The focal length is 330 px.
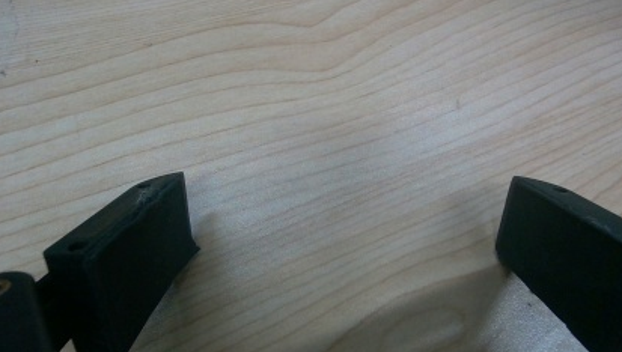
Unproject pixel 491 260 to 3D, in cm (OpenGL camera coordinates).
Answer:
(5.3, -2.5, -9.5)

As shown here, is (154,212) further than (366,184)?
No

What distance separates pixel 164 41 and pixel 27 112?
0.181ft

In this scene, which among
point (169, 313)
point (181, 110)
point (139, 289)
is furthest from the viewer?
point (181, 110)

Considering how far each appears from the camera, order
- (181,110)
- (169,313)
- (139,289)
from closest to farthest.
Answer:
(139,289) → (169,313) → (181,110)

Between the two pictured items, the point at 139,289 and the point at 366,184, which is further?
the point at 366,184

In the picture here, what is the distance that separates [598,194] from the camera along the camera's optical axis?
10.4 centimetres

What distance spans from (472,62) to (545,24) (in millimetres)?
42

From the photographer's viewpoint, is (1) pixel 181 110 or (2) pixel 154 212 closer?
(2) pixel 154 212

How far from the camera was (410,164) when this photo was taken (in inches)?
4.27

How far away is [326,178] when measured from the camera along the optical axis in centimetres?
10.6

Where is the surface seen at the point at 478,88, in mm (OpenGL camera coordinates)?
(63, 33, -122)

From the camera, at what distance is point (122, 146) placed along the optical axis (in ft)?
0.367

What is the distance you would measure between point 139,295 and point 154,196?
0.021 m

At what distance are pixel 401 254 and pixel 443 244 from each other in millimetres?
13

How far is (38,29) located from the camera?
13.6cm

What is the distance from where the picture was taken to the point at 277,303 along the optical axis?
0.091m

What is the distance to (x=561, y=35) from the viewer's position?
0.440ft

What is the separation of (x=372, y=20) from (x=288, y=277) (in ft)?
0.361

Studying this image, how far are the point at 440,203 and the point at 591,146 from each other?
0.195 ft

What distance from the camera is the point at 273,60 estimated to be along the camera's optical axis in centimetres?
12.8

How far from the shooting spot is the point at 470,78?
12.4cm

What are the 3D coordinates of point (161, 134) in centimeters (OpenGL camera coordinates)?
(-5.2, 1.4, -11.4)
